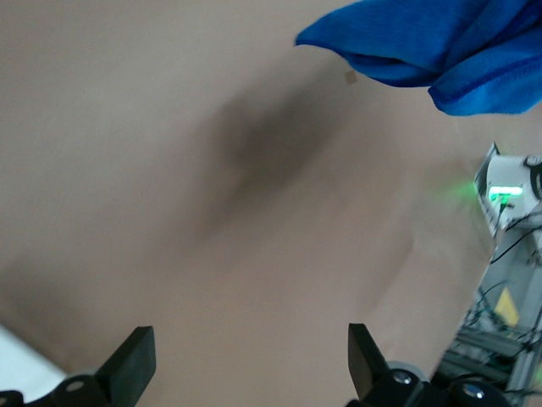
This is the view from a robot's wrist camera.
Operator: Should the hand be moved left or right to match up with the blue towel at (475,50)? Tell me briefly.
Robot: Right, judging by the image.
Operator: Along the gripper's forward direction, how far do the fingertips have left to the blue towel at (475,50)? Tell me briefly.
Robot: Roughly 0.116 metres.
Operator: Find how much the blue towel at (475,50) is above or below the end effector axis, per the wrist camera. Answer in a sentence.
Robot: It's 0.180 metres up.
